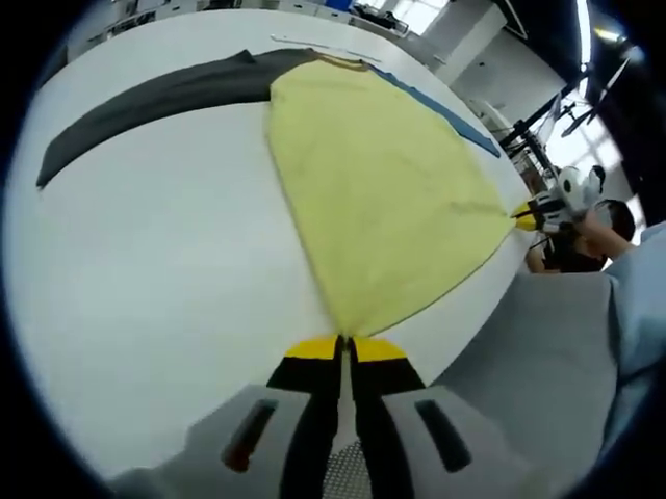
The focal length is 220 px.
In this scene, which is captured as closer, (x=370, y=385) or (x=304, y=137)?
(x=370, y=385)

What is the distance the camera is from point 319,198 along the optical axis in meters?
0.161

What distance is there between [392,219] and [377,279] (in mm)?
57

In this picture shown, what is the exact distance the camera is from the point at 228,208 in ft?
0.430

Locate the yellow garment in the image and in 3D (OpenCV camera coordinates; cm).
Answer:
(380, 199), at (3.3, -3.9, 18.4)

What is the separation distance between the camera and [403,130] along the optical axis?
25.7 cm

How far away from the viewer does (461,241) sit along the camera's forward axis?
20.8cm

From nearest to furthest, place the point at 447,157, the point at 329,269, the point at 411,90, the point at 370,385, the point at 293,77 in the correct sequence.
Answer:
the point at 370,385 → the point at 329,269 → the point at 293,77 → the point at 447,157 → the point at 411,90

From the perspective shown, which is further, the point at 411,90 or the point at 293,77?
the point at 411,90

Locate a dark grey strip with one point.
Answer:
(146,100)

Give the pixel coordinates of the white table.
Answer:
(156, 281)

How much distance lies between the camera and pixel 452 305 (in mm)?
169

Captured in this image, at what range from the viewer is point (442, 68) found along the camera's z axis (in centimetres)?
260.9

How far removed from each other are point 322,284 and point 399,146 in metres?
0.189

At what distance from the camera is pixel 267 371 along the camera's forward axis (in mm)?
100

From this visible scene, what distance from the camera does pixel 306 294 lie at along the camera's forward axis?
12.9cm

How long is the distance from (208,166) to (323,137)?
0.107 meters

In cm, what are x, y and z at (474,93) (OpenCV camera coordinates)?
(279.2, -320.7, 318.0)

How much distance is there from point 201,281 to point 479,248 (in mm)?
266

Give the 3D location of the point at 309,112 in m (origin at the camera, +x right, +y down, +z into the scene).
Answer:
(-0.034, -0.138, 0.199)
